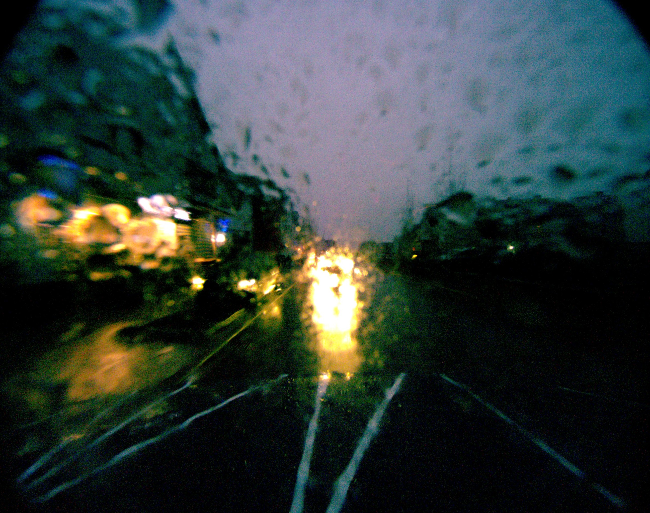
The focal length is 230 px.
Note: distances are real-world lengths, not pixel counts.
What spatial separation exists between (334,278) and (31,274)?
12.7 meters

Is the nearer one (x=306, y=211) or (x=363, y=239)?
(x=306, y=211)

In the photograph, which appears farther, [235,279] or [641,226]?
[641,226]

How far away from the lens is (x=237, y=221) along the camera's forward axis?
16469 millimetres

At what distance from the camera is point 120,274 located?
7.05m

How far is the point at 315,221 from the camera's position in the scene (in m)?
32.3

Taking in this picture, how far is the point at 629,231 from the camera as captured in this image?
50.2ft

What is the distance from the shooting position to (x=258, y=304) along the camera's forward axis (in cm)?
694

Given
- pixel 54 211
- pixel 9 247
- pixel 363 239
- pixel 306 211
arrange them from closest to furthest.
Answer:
pixel 9 247
pixel 54 211
pixel 306 211
pixel 363 239

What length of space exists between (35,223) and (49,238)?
21.3 inches

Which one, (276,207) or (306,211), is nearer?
(276,207)

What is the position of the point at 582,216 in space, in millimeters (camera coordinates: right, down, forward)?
(27348, -4534, 24326)

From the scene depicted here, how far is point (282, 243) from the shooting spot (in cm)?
3303

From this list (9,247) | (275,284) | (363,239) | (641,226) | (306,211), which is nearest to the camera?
(9,247)

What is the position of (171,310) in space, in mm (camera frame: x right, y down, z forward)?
(-4634, 1535, 6832)

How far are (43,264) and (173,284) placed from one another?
3.60 meters

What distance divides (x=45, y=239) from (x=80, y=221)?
23.1 feet

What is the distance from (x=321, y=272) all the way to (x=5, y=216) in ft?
40.5

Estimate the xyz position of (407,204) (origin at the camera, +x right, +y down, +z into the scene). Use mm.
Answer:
(6342, -4272, 17743)

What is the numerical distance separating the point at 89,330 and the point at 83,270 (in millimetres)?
1887

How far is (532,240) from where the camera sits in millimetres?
25315

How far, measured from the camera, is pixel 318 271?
1532 cm

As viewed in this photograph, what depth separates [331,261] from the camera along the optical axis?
14999 millimetres
